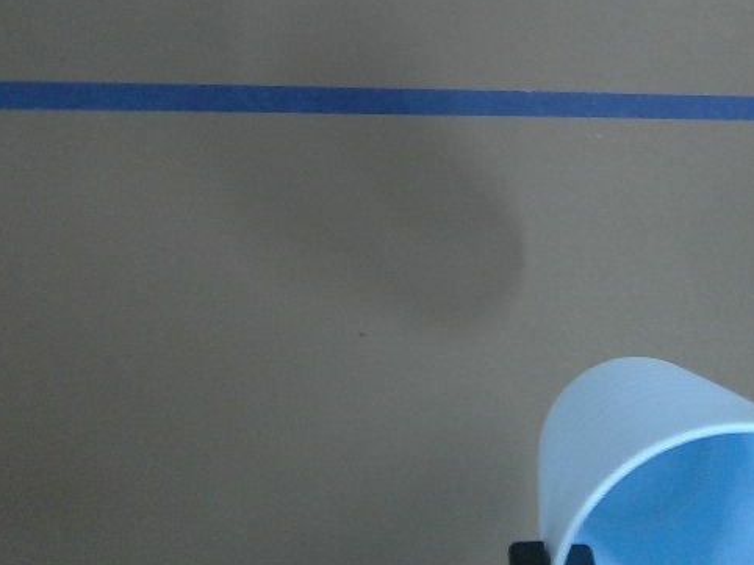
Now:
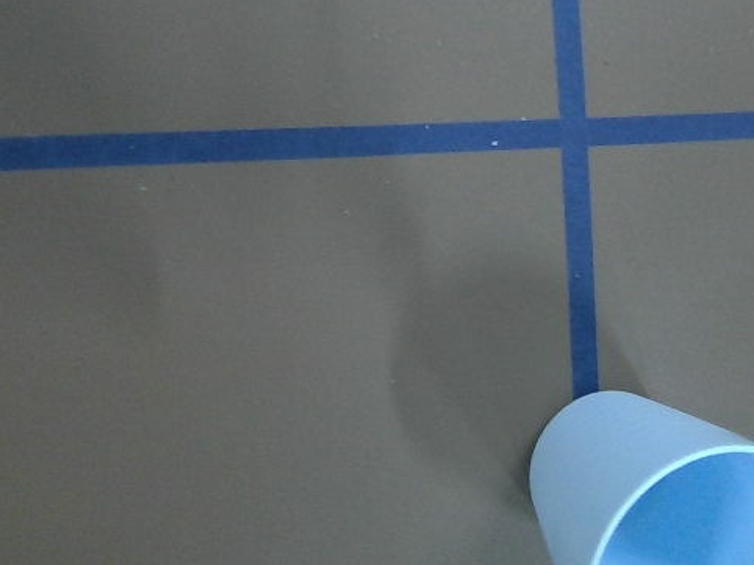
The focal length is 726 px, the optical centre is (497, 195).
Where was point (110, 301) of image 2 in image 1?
[569, 220]
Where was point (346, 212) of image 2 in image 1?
[738, 163]
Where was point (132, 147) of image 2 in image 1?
[594, 104]
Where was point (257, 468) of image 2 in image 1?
[656, 354]
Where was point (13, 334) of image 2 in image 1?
[501, 240]
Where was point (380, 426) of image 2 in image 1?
[745, 329]
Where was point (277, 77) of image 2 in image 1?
[701, 54]
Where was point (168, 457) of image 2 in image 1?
[596, 340]
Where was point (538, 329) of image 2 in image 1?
out of view
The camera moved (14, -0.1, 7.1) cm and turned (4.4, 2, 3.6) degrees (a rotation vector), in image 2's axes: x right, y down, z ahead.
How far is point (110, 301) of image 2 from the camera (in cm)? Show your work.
In image 1: (569, 220)
Lens distortion: small
With the camera's turn undone = (569, 220) rotated by (-4.4, -2, -3.6) degrees = (547, 272)
Shift in x = 547 − 110 = 437 px
Pixels from centre = 547 − 497 = 50 px
Depth = (focal length × move right − pixels from centre × move ahead) ÷ shift = (726 × 14 − 50 × 7.1) ÷ 437 = (10164 − 355) ÷ 437 = 9809 ÷ 437 = 22.4 cm
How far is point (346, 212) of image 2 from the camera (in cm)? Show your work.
In image 1: (738, 163)
Lens distortion: small
With the camera's turn undone = (738, 163) rotated by (-4.4, -2, -3.6) degrees = (709, 205)
Shift in x = 709 − 346 = 363 px
Pixels from centre = 709 − 497 = 212 px
Depth = (focal length × move right − pixels from centre × move ahead) ÷ shift = (726 × 14 − 212 × 7.1) ÷ 363 = (10164 − 1505.2) ÷ 363 = 8658.8 ÷ 363 = 23.9 cm
